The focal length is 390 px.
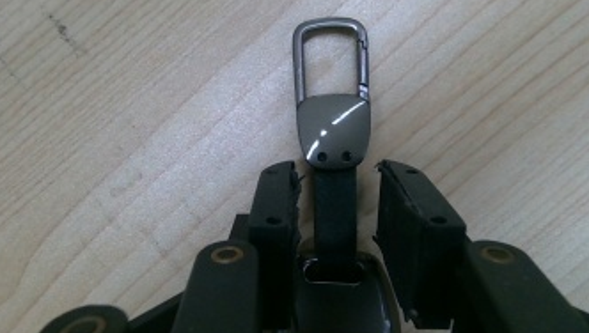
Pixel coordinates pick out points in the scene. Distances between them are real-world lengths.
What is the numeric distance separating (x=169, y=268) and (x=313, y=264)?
5.6 centimetres

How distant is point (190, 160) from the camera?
118 mm

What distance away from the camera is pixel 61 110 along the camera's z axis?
0.389ft

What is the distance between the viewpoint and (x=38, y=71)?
0.118 meters

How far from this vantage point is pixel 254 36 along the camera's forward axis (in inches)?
4.47

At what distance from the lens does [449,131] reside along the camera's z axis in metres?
0.114

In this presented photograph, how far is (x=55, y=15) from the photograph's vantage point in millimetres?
115

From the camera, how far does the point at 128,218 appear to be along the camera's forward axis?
0.397 ft

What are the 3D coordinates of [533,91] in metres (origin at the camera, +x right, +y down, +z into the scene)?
(0.070, -0.022, 0.111)

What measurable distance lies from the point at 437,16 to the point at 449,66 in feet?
0.048

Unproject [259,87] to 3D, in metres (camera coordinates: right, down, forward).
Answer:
(-0.010, -0.024, 0.115)

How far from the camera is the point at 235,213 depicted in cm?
11.9

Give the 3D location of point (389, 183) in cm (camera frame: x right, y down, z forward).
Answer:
(2.1, 0.4, 8.7)

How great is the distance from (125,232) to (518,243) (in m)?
0.123

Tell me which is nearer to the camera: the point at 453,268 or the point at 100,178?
the point at 453,268

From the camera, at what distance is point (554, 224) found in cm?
11.5

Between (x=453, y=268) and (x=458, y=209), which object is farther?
(x=458, y=209)

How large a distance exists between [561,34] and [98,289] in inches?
6.36

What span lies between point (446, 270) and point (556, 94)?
7.3 cm

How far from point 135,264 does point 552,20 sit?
0.146 m

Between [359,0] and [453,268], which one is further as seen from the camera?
[359,0]
